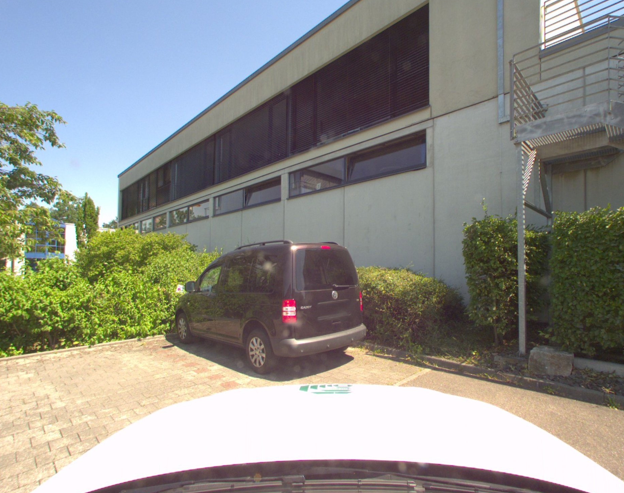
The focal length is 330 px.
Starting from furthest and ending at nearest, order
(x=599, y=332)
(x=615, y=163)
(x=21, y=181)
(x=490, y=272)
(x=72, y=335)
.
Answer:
(x=21, y=181) > (x=72, y=335) > (x=615, y=163) > (x=490, y=272) > (x=599, y=332)

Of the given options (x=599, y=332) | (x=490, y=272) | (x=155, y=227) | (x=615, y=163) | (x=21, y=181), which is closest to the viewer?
(x=599, y=332)

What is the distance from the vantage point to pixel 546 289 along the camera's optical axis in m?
4.27

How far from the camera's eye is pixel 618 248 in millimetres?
3714

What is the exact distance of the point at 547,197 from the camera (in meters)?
5.96

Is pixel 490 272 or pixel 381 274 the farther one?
pixel 381 274

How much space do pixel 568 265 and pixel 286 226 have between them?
354 inches

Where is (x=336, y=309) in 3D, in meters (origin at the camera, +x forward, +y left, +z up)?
(4.82, -0.36, -0.93)

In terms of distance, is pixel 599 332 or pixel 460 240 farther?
pixel 460 240

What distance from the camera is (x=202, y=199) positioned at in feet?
55.9

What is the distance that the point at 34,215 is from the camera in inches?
326

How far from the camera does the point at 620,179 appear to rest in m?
5.48

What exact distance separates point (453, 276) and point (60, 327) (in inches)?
314

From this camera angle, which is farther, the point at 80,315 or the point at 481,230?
the point at 80,315

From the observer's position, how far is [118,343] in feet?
21.0

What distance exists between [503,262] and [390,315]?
200 centimetres

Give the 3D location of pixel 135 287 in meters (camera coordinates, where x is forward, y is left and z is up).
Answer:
(7.43, 3.95, -0.93)

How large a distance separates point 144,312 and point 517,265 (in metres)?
7.04

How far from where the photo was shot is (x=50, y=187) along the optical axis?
28.7 feet

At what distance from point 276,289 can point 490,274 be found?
318 cm

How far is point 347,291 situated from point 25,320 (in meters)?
5.53

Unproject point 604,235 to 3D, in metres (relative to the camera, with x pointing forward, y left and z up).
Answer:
(3.83, -3.51, 0.12)

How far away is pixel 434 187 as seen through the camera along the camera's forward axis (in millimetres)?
7914
